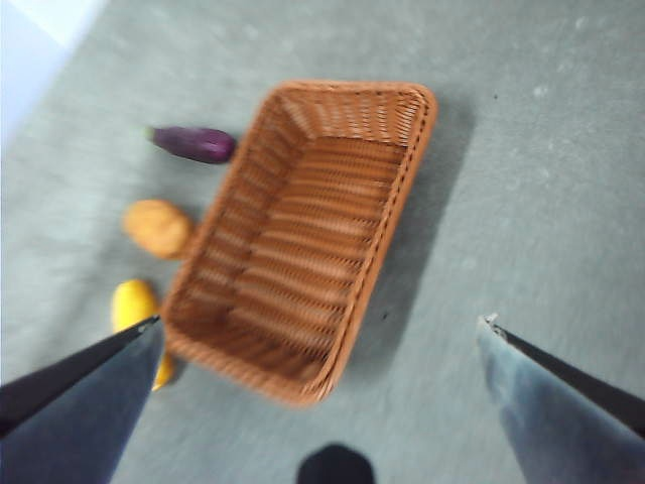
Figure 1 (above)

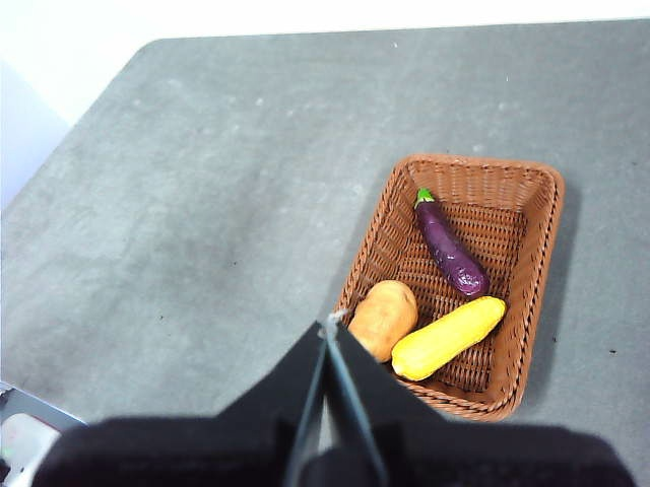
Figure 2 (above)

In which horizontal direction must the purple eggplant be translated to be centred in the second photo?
left
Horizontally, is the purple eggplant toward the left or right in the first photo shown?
left
